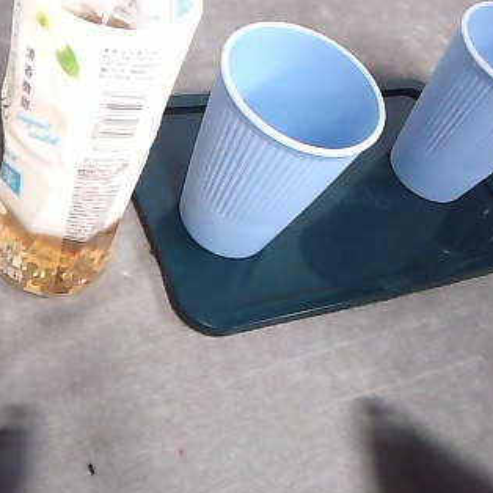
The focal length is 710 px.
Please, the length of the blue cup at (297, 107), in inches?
About 4.6 in, I think.
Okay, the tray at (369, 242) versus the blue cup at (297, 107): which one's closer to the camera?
the blue cup
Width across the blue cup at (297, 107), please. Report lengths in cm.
Probably around 7.1 cm.
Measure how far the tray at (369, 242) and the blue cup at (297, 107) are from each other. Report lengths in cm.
10.6 cm
